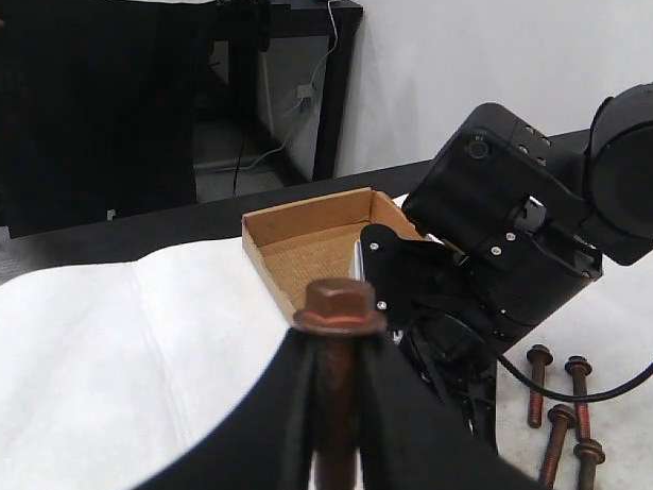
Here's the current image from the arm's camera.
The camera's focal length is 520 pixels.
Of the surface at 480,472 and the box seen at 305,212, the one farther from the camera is the box seen at 305,212.
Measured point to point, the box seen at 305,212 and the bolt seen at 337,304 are 17.3 inches apart.
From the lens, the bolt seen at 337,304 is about 4.2 inches away.
